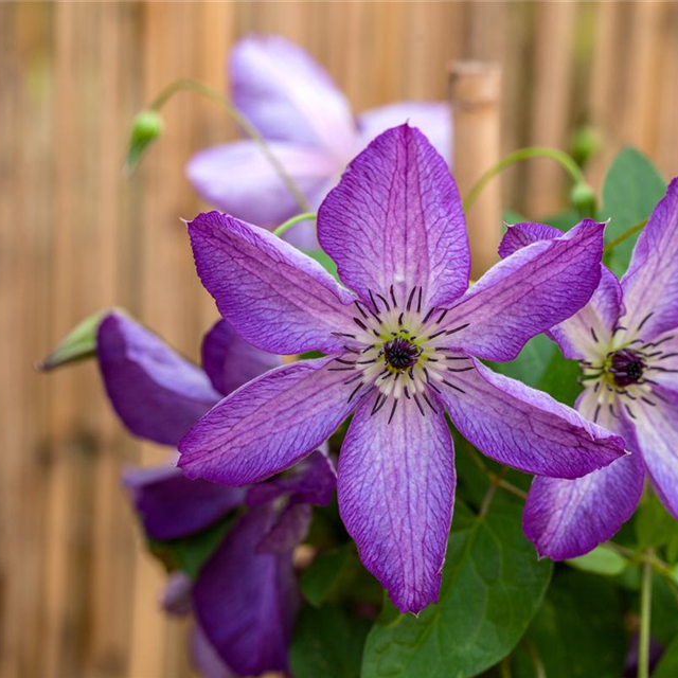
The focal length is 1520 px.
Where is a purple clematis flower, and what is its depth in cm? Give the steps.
Position in the image: (391, 354)
Endpoints: (349, 167), (433, 600)
Apparent span = √((433 − 349)² + (600 − 167)²) = 441 px
Actual span ≈ 8.4 cm
Distance from the camera = focal length × actual span / apparent span = 1520 × 8.4 / 441 = 29.0 cm
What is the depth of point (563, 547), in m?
0.298
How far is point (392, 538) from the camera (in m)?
0.286
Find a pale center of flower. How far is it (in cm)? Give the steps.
Position in the image: (400, 351)
Endpoints: (336, 335), (470, 362)
Apparent span = √((470 − 336)² + (362 − 335)²) = 137 px
Actual span ≈ 2.7 cm
Distance from the camera = focal length × actual span / apparent span = 1520 × 2.7 / 137 = 30.0 cm
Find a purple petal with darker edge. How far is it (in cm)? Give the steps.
Position in the image: (398, 496)
Endpoints: (377, 392), (409, 610)
Apparent span = √((409 − 377)² + (610 − 392)²) = 220 px
Actual span ≈ 4.2 cm
Distance from the camera = focal length × actual span / apparent span = 1520 × 4.2 / 220 = 29.0 cm
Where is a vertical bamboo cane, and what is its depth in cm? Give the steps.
Position in the image: (479, 153)
Endpoints: (473, 61), (483, 271)
Apparent span = √((483 − 473)² + (271 − 61)²) = 210 px
Actual span ≈ 5.5 cm
Distance from the camera = focal length × actual span / apparent span = 1520 × 5.5 / 210 = 39.8 cm
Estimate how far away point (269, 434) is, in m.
0.290
